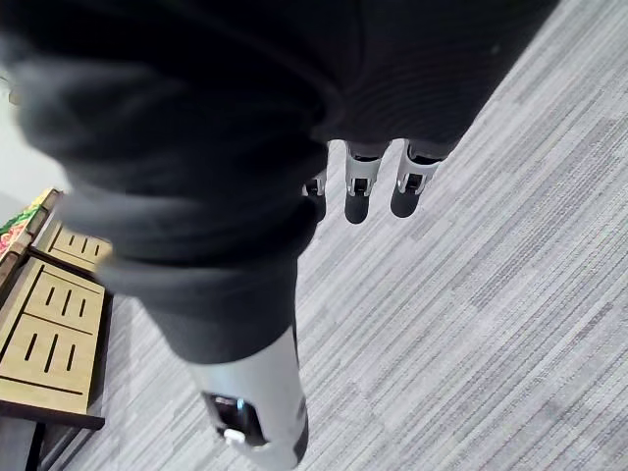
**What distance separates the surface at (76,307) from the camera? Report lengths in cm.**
141.9 cm

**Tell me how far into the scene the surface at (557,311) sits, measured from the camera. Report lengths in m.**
0.483 m

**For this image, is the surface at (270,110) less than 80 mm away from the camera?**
Yes

